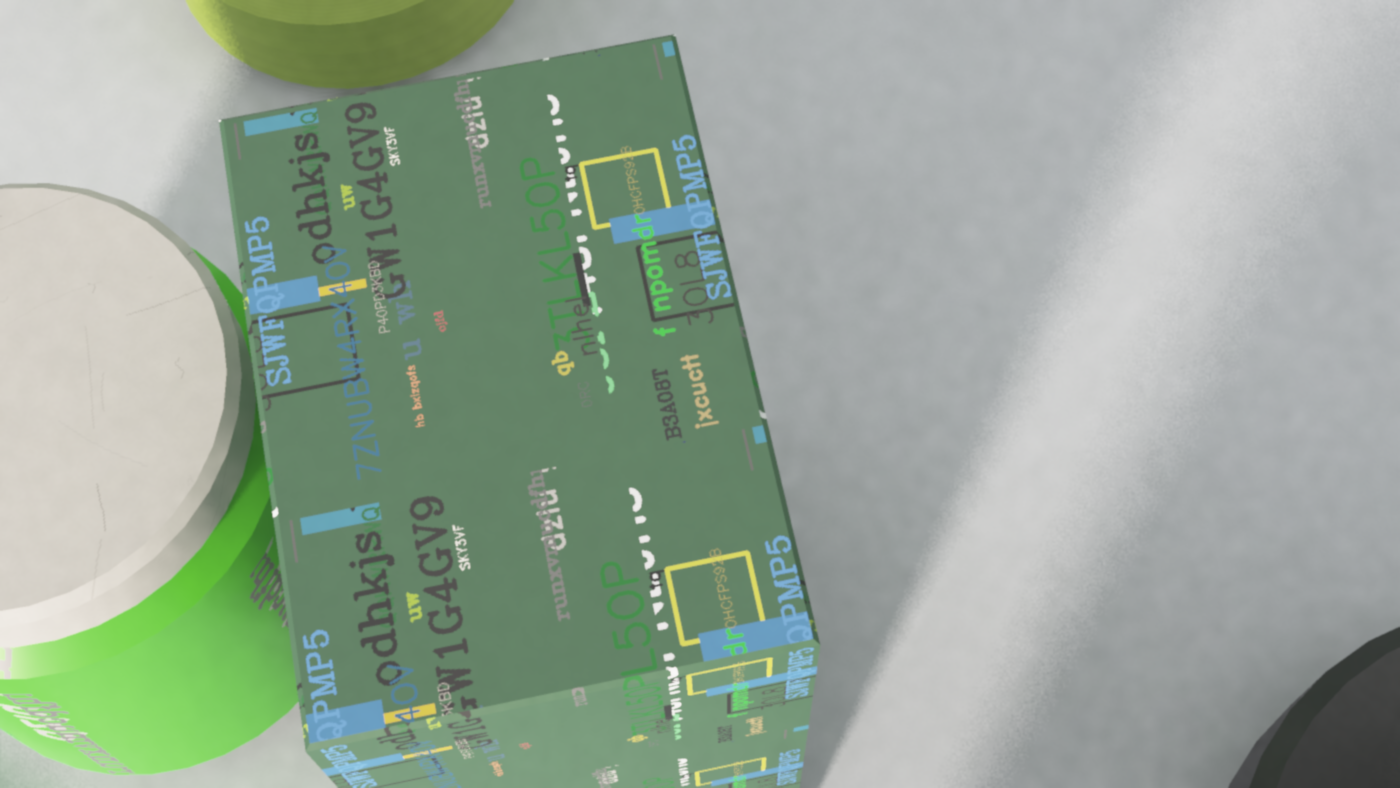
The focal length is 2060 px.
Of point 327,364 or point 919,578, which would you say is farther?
point 919,578

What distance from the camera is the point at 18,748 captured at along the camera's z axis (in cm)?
42.1

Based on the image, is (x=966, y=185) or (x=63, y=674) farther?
(x=966, y=185)

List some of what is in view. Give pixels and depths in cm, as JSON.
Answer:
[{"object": "box", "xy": [518, 436], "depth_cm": 27.9}]

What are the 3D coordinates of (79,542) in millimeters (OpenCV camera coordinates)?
(-99, 24, 328)

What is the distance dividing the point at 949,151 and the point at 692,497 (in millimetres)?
213

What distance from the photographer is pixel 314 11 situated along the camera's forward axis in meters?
0.447

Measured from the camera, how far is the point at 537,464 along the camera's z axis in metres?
0.278

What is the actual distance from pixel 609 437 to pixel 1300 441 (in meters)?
0.215

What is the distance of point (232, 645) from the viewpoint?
1.212ft

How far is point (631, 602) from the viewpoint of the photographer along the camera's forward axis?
0.886 ft

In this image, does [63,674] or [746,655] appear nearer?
[746,655]

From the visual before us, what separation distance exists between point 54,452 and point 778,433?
16.4cm

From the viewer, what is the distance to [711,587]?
27.1cm

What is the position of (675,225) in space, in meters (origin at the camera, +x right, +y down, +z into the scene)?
(-0.003, -0.024, 0.291)

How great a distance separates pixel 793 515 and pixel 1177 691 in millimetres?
87

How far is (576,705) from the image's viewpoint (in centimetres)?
27.1

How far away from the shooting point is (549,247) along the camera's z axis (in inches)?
11.40
